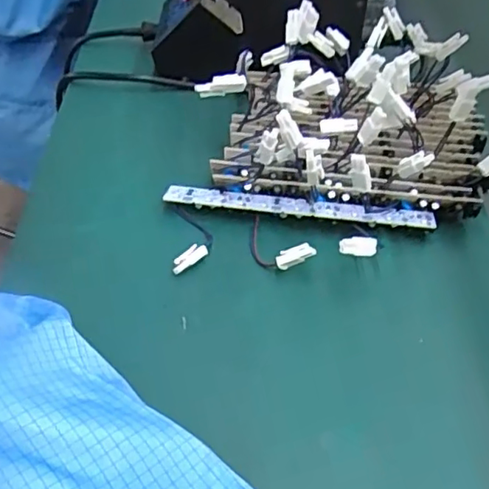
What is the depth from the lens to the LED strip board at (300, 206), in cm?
42.1
